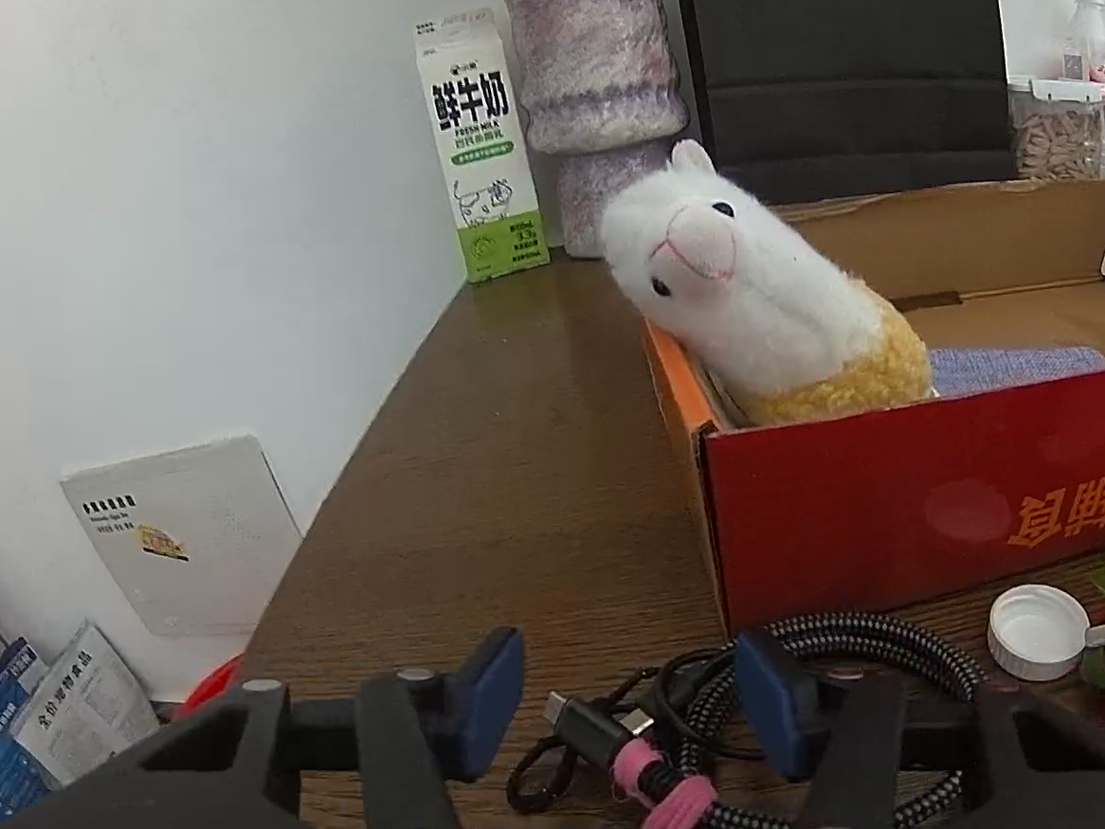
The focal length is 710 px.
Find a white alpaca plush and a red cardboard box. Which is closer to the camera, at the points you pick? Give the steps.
White alpaca plush: at (796, 336), depth ~ 19.4 cm
Red cardboard box: at (938, 495), depth ~ 17.2 cm
Depths: 17.2 < 19.4
Answer: red cardboard box
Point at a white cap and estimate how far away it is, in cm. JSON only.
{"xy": [1039, 627], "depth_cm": 17.0}
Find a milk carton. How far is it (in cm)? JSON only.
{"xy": [459, 54], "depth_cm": 48.8}
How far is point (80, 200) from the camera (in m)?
0.62
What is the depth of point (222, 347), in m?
0.73
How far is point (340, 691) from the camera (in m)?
0.21
